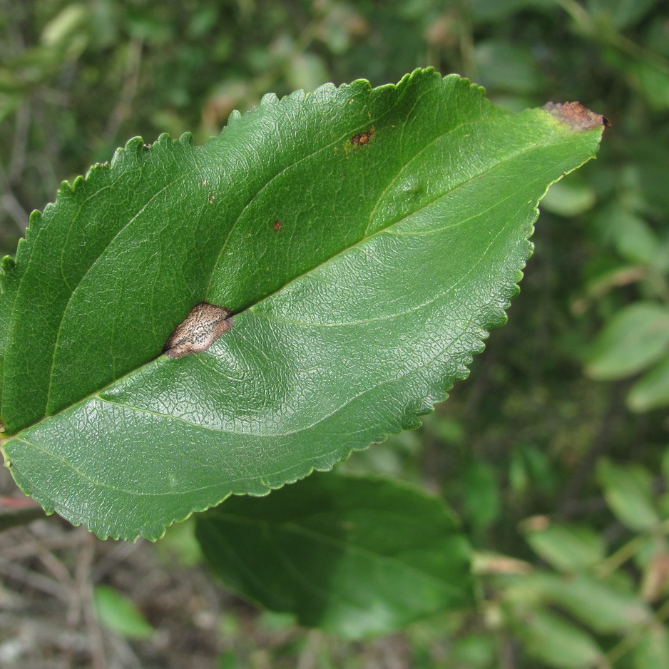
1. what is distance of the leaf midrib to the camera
approx. 4.2 inches
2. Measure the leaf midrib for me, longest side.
approx. 2.5 inches
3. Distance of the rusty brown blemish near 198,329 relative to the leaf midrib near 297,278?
approx. 0.5 inches
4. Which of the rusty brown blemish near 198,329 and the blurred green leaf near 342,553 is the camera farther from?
the blurred green leaf
